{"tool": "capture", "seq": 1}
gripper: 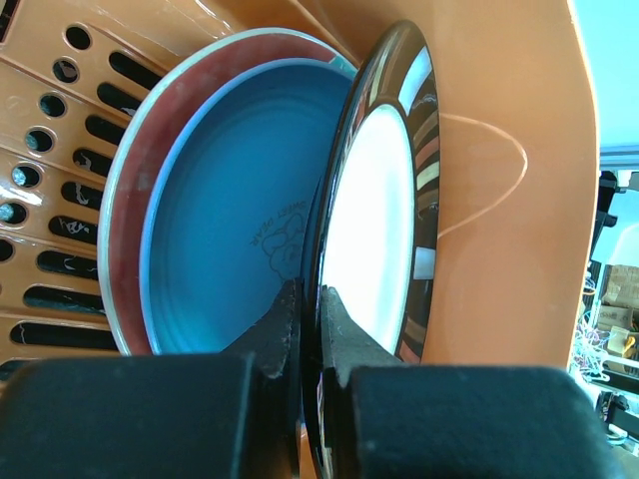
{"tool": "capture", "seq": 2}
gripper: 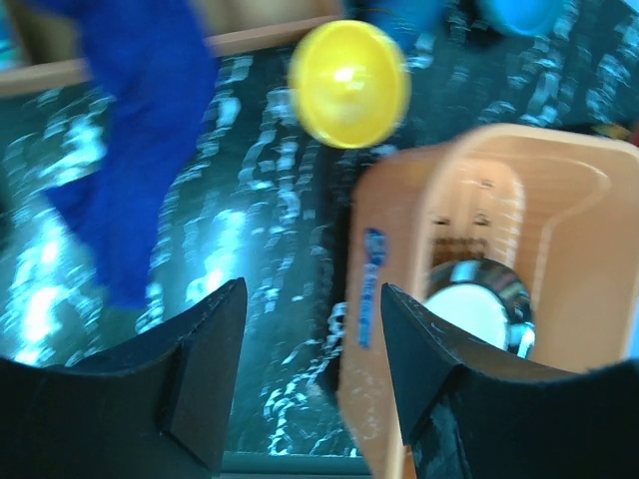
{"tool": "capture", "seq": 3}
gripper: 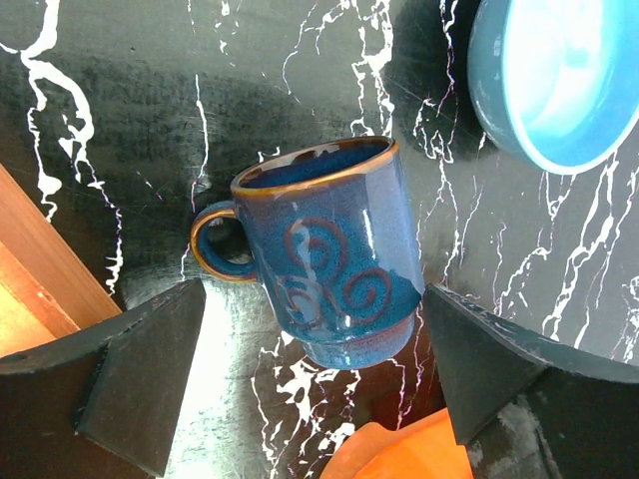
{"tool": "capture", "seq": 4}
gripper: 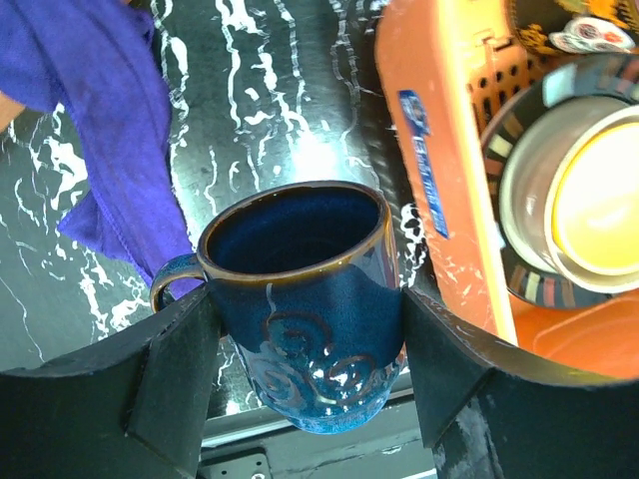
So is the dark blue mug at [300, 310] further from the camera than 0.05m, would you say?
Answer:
yes
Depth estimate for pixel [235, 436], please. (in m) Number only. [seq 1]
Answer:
0.030
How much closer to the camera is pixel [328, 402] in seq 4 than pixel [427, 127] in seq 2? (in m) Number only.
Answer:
0.337
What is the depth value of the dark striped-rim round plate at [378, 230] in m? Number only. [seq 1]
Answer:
0.222
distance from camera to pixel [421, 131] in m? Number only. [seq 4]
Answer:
0.270
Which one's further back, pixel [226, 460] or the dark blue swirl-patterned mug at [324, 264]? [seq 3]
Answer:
pixel [226, 460]
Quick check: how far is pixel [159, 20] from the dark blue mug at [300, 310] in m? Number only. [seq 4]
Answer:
0.305
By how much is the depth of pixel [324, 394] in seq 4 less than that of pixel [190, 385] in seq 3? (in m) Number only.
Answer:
0.061
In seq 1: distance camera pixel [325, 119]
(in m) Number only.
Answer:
0.227
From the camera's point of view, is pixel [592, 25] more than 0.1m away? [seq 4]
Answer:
yes
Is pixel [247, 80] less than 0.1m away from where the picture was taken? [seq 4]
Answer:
no
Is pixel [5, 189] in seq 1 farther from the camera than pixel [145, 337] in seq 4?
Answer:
yes
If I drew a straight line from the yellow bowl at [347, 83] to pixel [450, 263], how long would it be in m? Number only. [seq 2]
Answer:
0.216
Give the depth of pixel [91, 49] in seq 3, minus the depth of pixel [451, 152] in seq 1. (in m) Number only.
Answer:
-0.146
